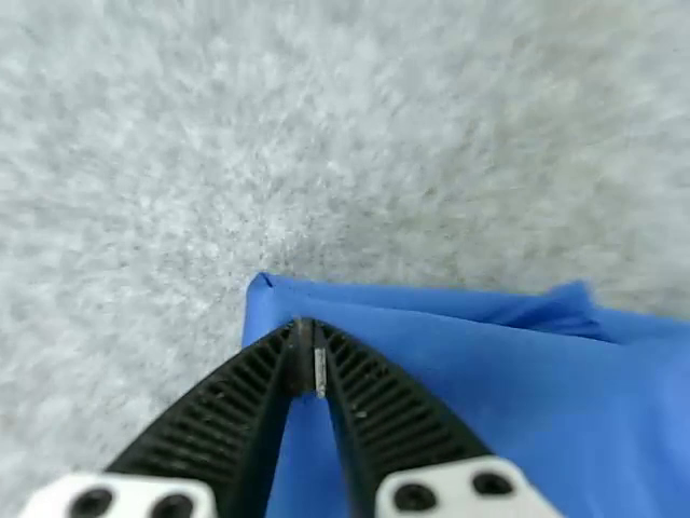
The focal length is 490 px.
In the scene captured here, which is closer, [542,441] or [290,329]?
[290,329]

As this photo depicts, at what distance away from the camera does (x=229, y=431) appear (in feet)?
0.29

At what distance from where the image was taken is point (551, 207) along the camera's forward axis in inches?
5.83

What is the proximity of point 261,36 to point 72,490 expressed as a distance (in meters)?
0.11

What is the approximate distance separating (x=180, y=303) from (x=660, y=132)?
151mm

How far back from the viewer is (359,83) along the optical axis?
136 mm

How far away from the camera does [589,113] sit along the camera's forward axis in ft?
0.48

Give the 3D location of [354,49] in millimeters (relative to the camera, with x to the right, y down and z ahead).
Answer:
(6, -56, 135)

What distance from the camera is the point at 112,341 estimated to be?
0.461 ft

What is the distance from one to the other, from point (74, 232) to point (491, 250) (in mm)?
118

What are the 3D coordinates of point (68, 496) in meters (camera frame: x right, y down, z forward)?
(-0.038, 0.035, 0.070)

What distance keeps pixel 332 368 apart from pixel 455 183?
6.9 centimetres

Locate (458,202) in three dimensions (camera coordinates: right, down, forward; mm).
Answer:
(37, -15, 145)

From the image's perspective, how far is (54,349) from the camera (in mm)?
139

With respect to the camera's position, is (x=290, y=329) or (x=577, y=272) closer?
(x=290, y=329)

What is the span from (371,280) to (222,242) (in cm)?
4.4

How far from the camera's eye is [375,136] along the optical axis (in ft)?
0.46

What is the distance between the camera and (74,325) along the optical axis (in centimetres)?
13.8

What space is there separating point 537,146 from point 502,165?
12mm

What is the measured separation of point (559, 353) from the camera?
150mm
